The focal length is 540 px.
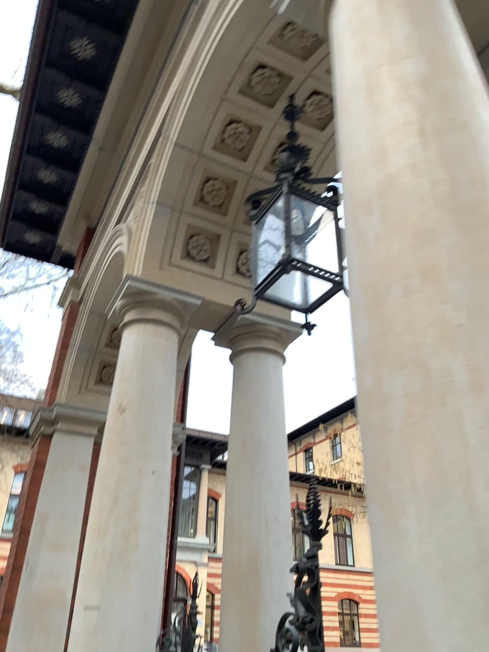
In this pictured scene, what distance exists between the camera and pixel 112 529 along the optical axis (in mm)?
2557

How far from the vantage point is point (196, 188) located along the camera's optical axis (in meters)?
3.47

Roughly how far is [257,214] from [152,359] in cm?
98

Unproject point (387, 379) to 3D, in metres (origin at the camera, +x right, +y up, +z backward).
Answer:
(0.23, -0.10, -0.88)

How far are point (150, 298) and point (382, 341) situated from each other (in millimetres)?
2442

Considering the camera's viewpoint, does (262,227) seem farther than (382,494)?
Yes

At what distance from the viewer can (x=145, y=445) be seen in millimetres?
2760

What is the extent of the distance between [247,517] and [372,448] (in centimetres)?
217

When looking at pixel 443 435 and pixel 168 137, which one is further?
pixel 168 137

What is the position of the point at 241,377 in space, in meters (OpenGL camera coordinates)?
(-0.01, -0.35, -3.31)

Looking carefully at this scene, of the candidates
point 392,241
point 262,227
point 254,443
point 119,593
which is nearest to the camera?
point 392,241

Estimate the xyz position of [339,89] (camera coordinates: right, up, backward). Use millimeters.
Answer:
(257, 622, -1464)

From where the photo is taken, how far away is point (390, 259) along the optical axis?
98cm

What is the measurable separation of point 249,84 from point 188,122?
0.43m

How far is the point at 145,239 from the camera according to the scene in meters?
3.38

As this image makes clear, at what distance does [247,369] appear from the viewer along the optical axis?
3314 mm

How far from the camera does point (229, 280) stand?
3516mm

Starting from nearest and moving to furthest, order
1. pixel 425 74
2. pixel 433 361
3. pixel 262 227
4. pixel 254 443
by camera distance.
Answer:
pixel 433 361
pixel 425 74
pixel 262 227
pixel 254 443

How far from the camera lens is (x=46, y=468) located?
4.65 m

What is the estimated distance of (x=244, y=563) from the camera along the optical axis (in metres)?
2.77

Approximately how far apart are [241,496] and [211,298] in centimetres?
120

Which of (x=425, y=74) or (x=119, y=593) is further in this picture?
(x=119, y=593)

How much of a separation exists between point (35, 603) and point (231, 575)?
2.21 m
